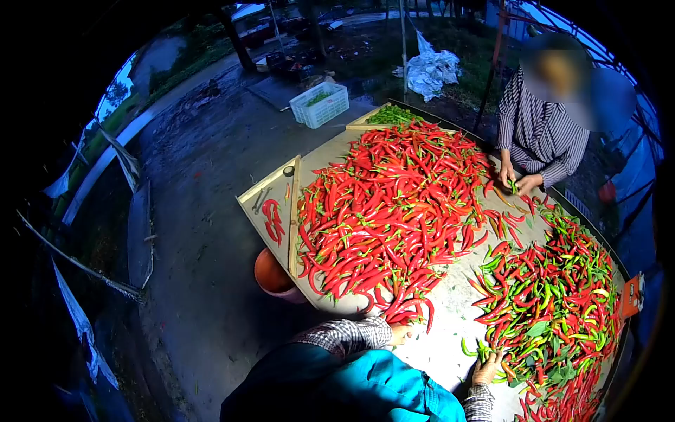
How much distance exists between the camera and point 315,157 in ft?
3.66

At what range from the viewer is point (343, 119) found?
2.50 m

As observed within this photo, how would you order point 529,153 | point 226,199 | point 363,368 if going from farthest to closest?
point 226,199 → point 529,153 → point 363,368

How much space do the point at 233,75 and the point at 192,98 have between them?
4.339 feet

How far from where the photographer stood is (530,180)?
0.62m

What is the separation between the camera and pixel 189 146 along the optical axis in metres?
2.87

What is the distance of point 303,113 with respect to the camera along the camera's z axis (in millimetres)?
2309

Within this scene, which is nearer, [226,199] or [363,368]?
[363,368]

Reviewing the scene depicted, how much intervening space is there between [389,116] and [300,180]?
0.69m

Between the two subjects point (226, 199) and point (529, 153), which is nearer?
point (529, 153)

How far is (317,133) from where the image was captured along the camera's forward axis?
7.978ft

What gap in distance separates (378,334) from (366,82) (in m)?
4.91

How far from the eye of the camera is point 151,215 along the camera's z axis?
2.12 meters

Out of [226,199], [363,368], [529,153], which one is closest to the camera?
[363,368]

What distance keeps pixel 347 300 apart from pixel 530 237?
0.82 metres

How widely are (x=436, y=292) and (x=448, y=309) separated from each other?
0.08 metres

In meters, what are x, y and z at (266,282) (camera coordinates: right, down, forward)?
(-0.425, 0.403, 1.173)

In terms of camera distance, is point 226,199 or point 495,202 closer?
point 495,202

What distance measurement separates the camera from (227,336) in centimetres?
126.2

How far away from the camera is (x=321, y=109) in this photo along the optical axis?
87.13 inches

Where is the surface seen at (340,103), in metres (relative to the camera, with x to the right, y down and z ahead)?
(0.015, -1.316, 2.348)

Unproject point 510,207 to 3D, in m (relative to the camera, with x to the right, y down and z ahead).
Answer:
(0.777, -0.028, 0.755)

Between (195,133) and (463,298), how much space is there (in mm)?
4312
